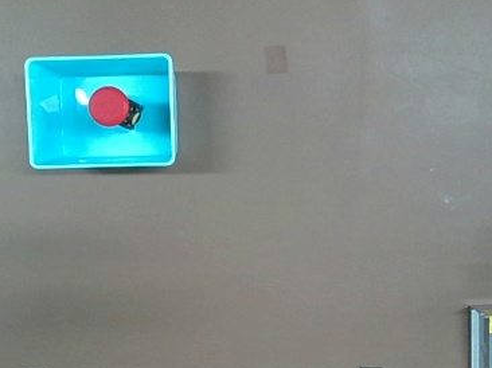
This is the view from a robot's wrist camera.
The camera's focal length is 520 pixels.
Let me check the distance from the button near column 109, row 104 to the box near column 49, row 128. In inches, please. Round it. 4 in.
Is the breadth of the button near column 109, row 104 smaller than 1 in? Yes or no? No.
